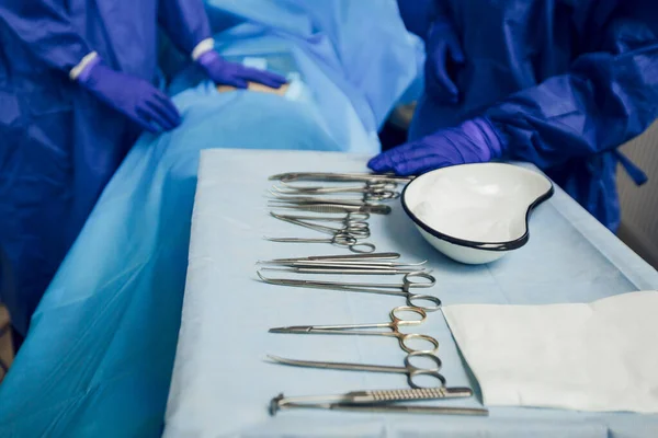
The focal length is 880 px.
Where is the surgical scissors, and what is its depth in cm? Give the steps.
Location: (371, 287)
Endpoints: (259, 276), (439, 300)
Size in pixels = √((439 − 259)² + (300 − 276)²) = 182 px
Physical size ≈ 19.7 cm
Distance from the camera = focal length × physical size / size in pixels = 880 × 19.7 / 182 = 95.3 cm
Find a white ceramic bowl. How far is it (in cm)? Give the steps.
Location: (475, 208)
Endpoints: (407, 214), (552, 195)
Size in pixels = √((552 − 407)² + (214 − 195)²) = 146 px
Physical size ≈ 18.0 cm
Distance from the camera = focal length × physical size / size in pixels = 880 × 18.0 / 146 = 108.5 cm
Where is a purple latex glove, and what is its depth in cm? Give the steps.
Location: (443, 149)
Endpoints: (369, 166), (501, 136)
Size in pixels = √((501 − 369)² + (166 − 136)²) = 135 px
Physical size ≈ 18.8 cm
Distance from the camera = focal length × physical size / size in pixels = 880 × 18.8 / 135 = 122.5 cm
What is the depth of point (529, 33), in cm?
131.7
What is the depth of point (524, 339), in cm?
88.5
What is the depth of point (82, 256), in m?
1.311
